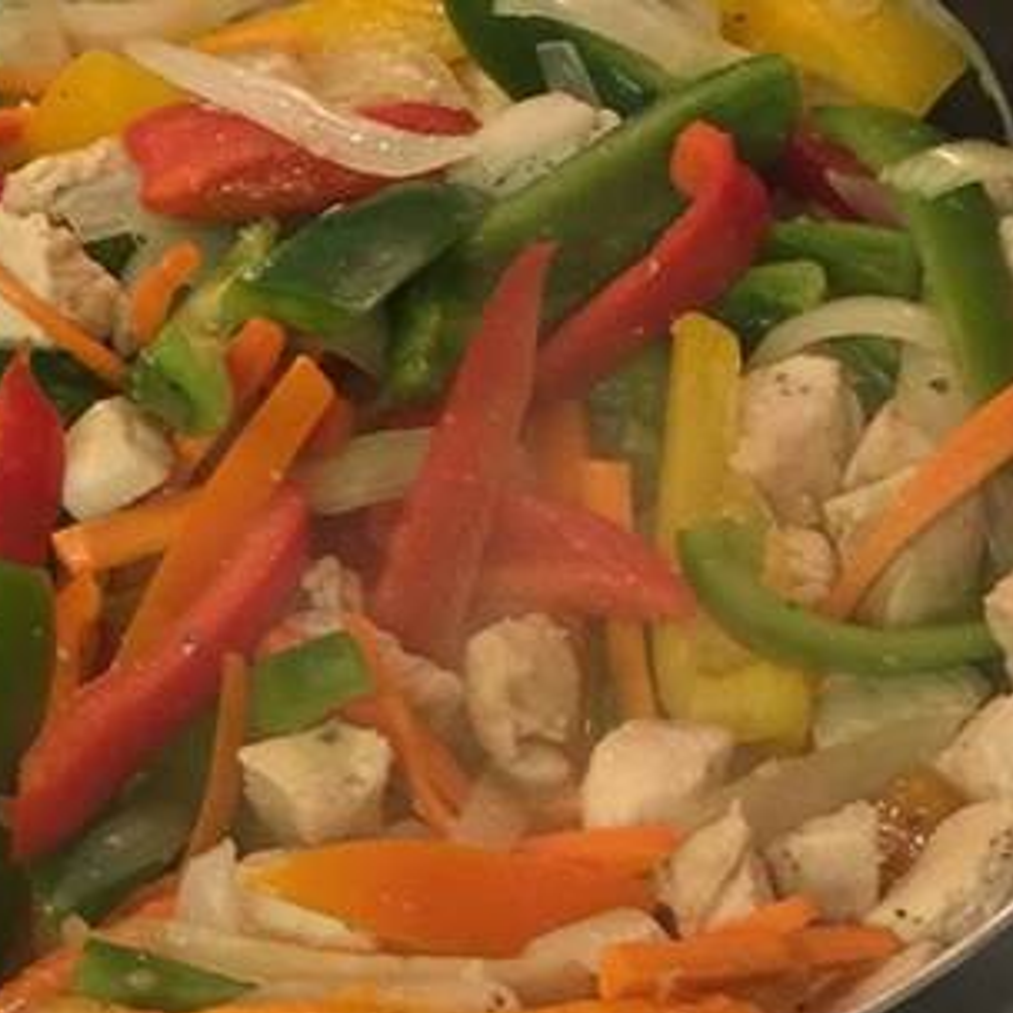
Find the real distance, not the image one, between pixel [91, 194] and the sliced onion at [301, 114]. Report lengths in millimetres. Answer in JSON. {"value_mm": 39}
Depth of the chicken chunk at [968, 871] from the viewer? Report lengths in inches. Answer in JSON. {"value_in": 23.0}
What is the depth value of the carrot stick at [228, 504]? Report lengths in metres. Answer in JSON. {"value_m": 0.631}
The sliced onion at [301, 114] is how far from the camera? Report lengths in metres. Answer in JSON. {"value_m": 0.668}
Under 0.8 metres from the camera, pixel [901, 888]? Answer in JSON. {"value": true}
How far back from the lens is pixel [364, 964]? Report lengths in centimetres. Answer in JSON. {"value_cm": 58.4}
